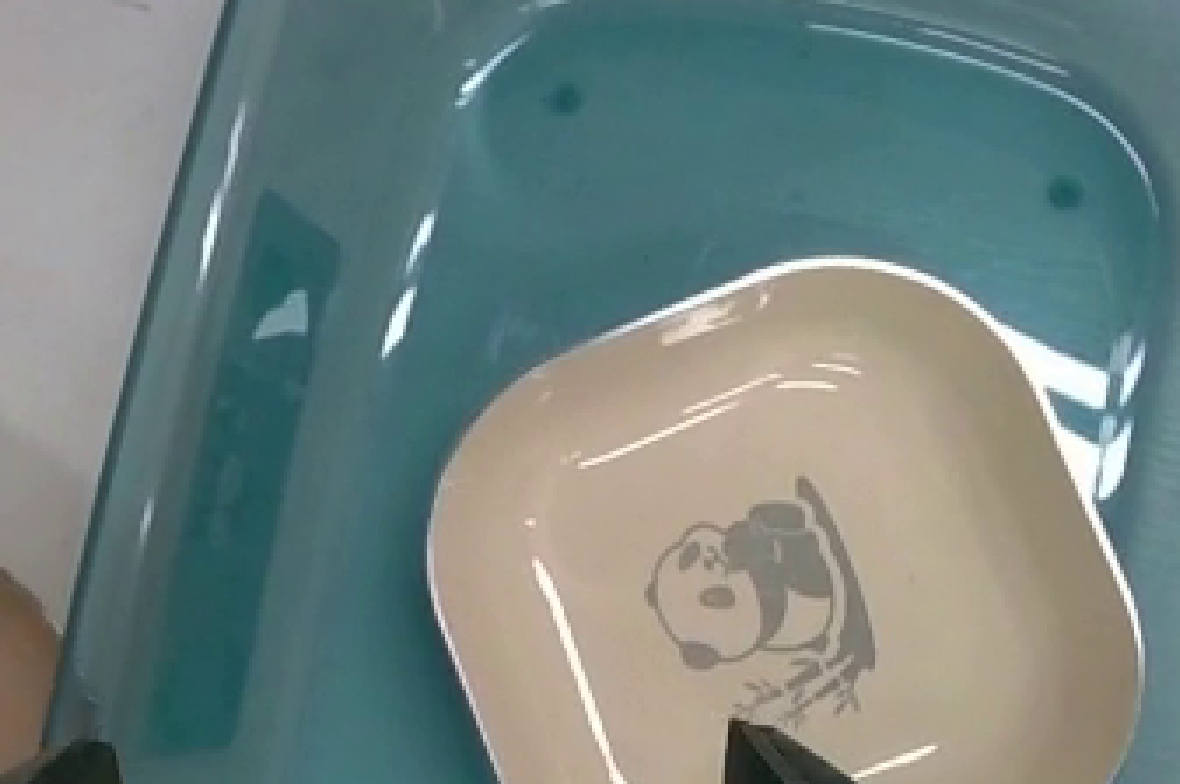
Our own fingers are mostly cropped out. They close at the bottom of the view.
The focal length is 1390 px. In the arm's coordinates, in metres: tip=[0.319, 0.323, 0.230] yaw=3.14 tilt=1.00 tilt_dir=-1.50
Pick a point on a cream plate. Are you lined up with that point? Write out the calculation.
Cream plate: at (786, 505)
Spot straight below the gripper: (541, 757)
Offset right in the picture ≈ 0.060 m
Offset up in the picture ≈ 0.059 m
Picture right, in the arm's axes = (cos(yaw), sin(yaw)) = (cos(3.14), sin(3.14)) = (-1.000, 0.002)
Picture up, in the arm's axes = (-sin(yaw), cos(yaw)) = (-0.002, -1.000)
Move = offset right × picture right + offset up × picture up = 0.060 × (-1.000, 0.002) + 0.059 × (-0.002, -1.000) = (-0.060, -0.059) m
Target = tip + move = (0.319, 0.323) + (-0.060, -0.059) = (0.259, 0.264) m
Distance to move = √((-0.060)² + (-0.059)²) = 0.084 m
Lined up (within 0.02 m)? 0.084 ≥ 0.02, so no
